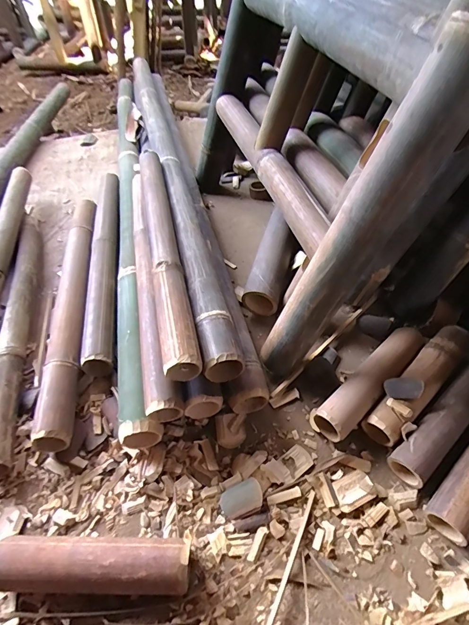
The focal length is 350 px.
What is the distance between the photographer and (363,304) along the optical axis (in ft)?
2.356

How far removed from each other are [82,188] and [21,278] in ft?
1.390

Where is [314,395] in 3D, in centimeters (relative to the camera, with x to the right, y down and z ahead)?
(13.9, 14.4, 61.2)

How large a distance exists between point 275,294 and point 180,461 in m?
0.341

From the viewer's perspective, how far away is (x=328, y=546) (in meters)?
0.468

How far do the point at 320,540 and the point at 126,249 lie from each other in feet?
2.112

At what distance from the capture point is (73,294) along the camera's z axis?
2.314 feet

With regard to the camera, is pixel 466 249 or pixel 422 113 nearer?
pixel 422 113

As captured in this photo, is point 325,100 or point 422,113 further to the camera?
point 325,100

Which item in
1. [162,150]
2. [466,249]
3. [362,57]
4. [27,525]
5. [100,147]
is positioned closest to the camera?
[362,57]

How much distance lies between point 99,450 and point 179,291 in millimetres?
284

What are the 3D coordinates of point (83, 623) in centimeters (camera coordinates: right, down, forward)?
(-18.2, 37.5, 42.5)

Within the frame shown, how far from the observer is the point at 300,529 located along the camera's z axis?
0.481 m

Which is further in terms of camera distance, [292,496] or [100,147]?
[100,147]

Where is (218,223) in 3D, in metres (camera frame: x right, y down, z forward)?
(-0.043, -0.235, 0.931)

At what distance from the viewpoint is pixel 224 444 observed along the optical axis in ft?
1.843

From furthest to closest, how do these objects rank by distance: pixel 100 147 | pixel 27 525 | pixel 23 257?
pixel 100 147, pixel 23 257, pixel 27 525

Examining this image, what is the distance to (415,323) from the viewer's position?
69.4 cm

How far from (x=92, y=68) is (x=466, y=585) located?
106.30 inches

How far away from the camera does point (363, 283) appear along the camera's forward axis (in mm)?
675

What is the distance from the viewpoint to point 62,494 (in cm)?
52.6

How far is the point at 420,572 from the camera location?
0.446 metres

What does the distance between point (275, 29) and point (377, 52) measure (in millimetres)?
608
